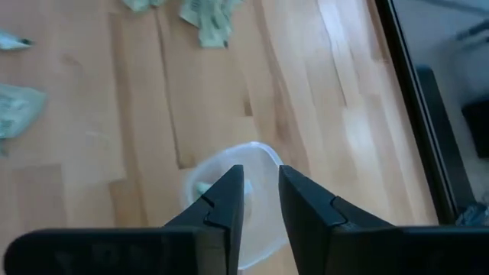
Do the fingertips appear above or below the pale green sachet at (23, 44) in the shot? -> Below.
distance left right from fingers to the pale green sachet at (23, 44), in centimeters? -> Left: 18.4 centimeters.
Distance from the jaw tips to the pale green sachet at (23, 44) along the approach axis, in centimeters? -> 11.1 centimeters.
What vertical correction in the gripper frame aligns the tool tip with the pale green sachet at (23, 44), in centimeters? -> Up: 5.5 centimeters.
